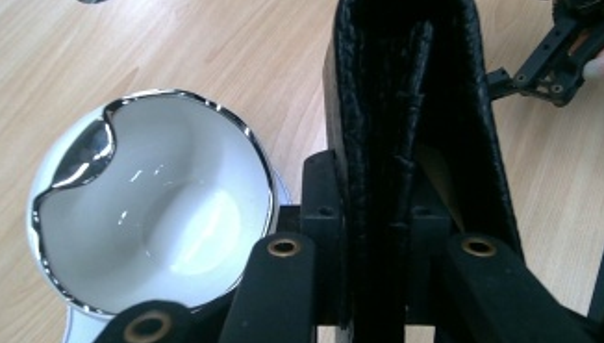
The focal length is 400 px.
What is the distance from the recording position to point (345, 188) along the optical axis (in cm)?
8.4

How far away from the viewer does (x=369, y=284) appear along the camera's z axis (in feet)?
0.269

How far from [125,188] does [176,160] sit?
3.9cm

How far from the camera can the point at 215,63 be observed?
365mm

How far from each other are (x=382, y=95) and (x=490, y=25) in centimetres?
34.3

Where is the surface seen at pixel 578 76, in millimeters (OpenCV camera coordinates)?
(169, -58, 236)

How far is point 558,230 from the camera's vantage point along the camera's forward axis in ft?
0.964

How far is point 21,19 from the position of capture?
0.396 meters

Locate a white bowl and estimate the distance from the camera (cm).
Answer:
(154, 208), 29.5 cm

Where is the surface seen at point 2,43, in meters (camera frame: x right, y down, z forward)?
(-0.283, -0.121, 0.386)

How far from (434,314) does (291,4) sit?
14.38 inches

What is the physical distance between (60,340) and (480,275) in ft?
1.020

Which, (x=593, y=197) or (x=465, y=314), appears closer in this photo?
(x=465, y=314)

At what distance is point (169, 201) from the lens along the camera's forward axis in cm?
29.8

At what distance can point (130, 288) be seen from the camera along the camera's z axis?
0.260 metres

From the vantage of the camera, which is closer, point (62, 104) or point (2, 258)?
point (2, 258)

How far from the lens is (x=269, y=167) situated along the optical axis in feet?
0.794

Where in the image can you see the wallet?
(406, 58)

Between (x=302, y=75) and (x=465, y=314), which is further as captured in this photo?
(x=302, y=75)
